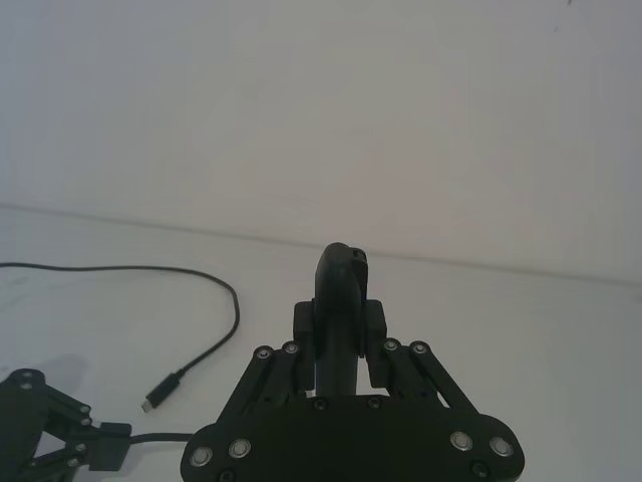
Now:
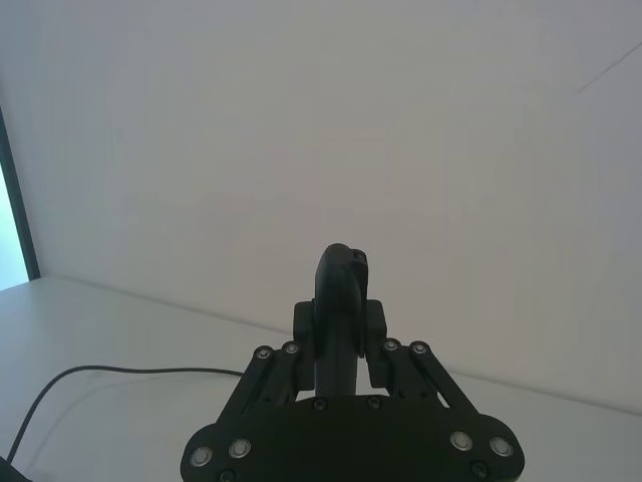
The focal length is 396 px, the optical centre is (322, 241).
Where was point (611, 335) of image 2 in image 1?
[524, 205]
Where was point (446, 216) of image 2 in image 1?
[378, 96]
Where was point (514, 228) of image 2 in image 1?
[441, 105]
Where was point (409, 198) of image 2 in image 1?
[341, 79]
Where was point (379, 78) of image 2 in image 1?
out of view
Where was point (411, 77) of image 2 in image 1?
out of view
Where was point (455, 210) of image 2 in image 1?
[387, 89]
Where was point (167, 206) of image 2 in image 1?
[82, 105]
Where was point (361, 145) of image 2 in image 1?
[291, 22]
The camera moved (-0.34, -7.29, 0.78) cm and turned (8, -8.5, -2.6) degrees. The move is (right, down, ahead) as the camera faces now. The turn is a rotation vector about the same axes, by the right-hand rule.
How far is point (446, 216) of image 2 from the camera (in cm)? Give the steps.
In image 1: (378, 96)
Lens distortion: small
Without the rotation = (378, 96) rotated by (-8, 8.5, 2.6) degrees = (442, 156)
Disparity in y = 156 − 216 = -60 px
Pixels from centre = 156 − 241 = -85 px
Depth = (focal length × move down − pixels from centre × move ahead) ÷ disparity = (396 × (-7.29) − (-85) × 0.78) ÷ (-60) = (-2886.84 − (-66.3)) ÷ (-60) = -2820.54 ÷ (-60) = 47.0 cm
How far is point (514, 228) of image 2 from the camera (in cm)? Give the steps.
In image 1: (441, 105)
Lens distortion: small
Without the rotation = (441, 105) rotated by (-8, 8.5, 2.6) degrees = (508, 165)
Disparity in y = 165 − 228 = -63 px
Pixels from centre = 165 − 241 = -76 px
Depth = (focal length × move down − pixels from centre × move ahead) ÷ disparity = (396 × (-7.29) − (-76) × 0.78) ÷ (-63) = (-2886.84 − (-59.28)) ÷ (-63) = -2827.56 ÷ (-63) = 44.9 cm
